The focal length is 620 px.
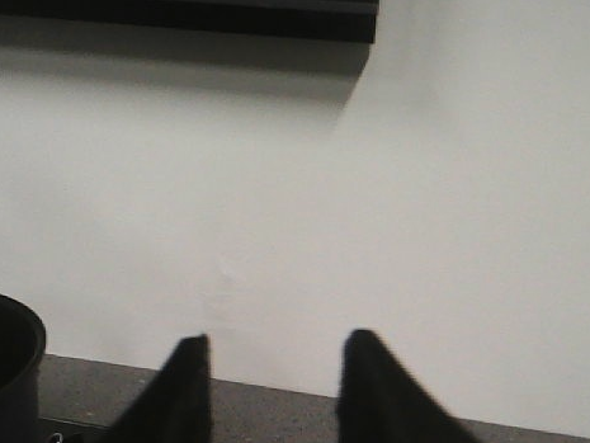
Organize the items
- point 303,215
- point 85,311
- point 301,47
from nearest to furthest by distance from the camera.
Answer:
point 301,47
point 303,215
point 85,311

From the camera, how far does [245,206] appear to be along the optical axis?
554mm

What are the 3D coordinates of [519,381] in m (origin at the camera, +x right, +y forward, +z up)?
(0.201, 0.568, -0.143)

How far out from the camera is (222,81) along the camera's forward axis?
0.529 meters

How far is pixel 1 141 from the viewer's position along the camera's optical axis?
1.849 feet

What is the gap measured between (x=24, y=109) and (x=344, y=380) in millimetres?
531

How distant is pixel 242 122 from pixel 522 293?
0.932 feet

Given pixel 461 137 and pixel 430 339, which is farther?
pixel 430 339

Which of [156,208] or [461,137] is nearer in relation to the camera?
[461,137]

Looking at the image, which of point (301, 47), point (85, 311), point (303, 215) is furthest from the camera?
point (85, 311)

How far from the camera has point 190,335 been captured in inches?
23.42

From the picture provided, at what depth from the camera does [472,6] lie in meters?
0.490

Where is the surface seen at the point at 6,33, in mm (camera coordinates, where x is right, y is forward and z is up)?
(-252, 539, 164)

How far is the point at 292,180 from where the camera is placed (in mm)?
544

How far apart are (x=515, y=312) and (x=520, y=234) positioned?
0.234ft

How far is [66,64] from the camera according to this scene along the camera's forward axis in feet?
1.770

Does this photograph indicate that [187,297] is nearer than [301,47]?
No

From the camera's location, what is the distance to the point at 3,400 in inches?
10.91

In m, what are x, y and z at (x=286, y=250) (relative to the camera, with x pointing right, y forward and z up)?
(-0.008, 0.561, -0.026)

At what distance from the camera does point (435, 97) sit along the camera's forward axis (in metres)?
0.513

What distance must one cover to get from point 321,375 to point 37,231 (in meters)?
0.300

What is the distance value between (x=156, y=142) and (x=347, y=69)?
0.586 ft
